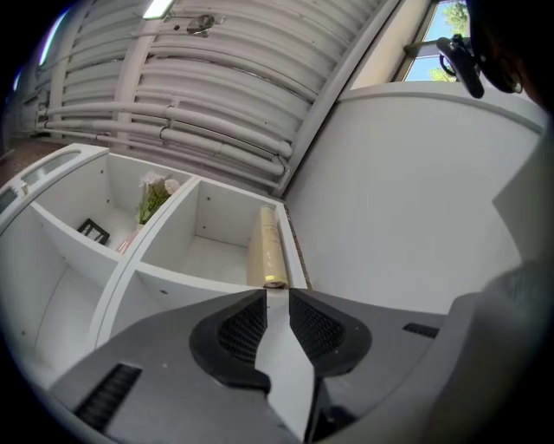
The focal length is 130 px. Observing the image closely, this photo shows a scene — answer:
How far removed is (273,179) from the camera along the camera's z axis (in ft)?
3.586

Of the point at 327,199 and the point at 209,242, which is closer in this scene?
the point at 209,242

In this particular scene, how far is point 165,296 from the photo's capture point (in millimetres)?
170

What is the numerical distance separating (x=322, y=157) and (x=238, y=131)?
0.658m

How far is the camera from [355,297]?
0.419 metres

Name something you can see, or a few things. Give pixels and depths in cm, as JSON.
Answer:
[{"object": "book", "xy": [267, 252], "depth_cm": 24.6}]

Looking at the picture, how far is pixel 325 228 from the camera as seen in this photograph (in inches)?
27.93

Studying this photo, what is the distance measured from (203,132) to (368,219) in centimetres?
119.9

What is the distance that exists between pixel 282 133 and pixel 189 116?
85.3 centimetres

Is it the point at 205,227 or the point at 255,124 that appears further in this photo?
the point at 255,124

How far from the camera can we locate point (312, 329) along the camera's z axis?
0.233ft

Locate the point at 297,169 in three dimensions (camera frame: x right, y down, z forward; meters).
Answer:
(0.202, -0.548, 1.317)

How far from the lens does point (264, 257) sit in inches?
9.47

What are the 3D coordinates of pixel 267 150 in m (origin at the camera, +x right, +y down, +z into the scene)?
(-0.106, -0.678, 1.156)

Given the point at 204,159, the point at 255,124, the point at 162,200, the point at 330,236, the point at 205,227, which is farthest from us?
the point at 255,124

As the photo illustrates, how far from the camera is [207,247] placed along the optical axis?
18.44 inches

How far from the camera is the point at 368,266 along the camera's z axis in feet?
1.375

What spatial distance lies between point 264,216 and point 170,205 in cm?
22.6
